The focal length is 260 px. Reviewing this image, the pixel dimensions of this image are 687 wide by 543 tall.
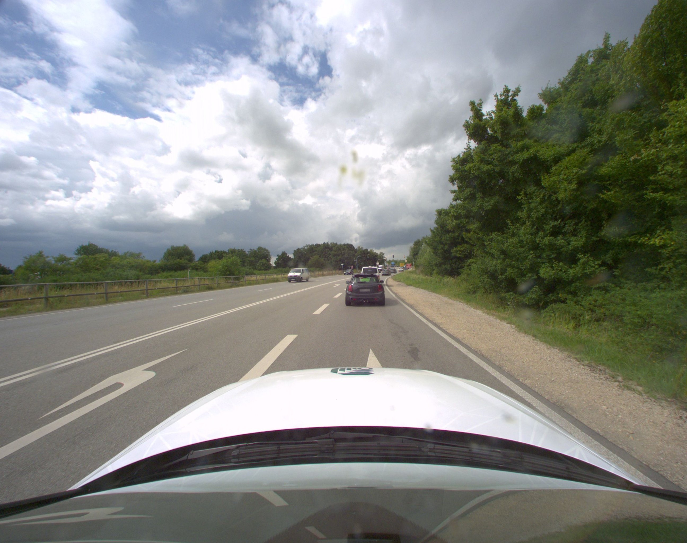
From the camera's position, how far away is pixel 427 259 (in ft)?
129

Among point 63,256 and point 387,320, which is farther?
point 63,256

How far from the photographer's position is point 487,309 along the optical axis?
11.7m

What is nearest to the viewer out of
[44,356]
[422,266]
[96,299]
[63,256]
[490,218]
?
[44,356]

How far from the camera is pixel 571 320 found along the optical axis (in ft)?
25.3

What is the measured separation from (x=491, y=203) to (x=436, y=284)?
13.3 metres

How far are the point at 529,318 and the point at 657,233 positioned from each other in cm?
413

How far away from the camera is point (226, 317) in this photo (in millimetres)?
8868

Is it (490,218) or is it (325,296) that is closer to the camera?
(490,218)

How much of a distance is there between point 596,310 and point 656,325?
8.10 ft

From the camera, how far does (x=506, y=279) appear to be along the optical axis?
35.4 feet

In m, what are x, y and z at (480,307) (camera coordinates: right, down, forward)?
(6.15, 1.72, 11.93)

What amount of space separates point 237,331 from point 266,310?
11.7 ft

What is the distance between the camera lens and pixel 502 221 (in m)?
11.9

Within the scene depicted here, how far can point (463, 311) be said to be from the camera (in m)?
10.5

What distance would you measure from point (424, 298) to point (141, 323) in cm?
1308

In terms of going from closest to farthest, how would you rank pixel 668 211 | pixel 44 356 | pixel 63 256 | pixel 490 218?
pixel 44 356, pixel 668 211, pixel 490 218, pixel 63 256

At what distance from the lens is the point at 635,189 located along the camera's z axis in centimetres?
703

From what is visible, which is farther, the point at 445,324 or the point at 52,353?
the point at 445,324

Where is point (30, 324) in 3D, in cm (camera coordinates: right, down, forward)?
(-1006, 171, 814)

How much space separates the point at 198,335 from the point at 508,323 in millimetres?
8800

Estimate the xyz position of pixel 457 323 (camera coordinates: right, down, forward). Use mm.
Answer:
(3225, 1561, 7602)

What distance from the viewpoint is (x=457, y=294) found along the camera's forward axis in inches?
636
